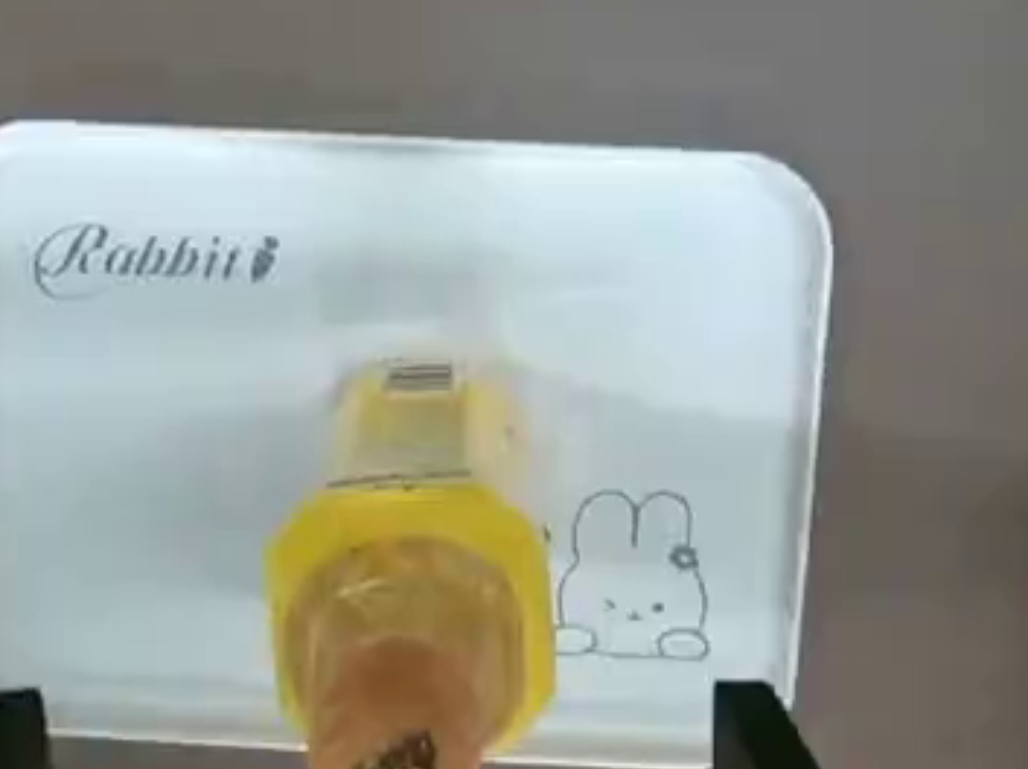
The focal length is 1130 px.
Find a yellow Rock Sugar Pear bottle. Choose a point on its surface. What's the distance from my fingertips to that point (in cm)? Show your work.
Where the fingertips would meet: at (390, 691), depth ≈ 15.6 cm
Yellow Rock Sugar Pear bottle: at (397, 598), depth ≈ 21.3 cm
Forward = object depth - fingertip depth = 21.3 - 15.6 = 5.7 cm
Right of the fingertips ≈ -0.2 cm
Down from the fingertips ≈ 0.2 cm
Straight-line distance = sqrt(forward^2 + right^2 + down^2) = sqrt(5.7^2 + (-0.2)^2 + 0.2^2) = 5.7 cm
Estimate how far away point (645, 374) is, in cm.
39.5
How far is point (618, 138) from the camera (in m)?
0.39
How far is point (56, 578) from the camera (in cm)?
40.9
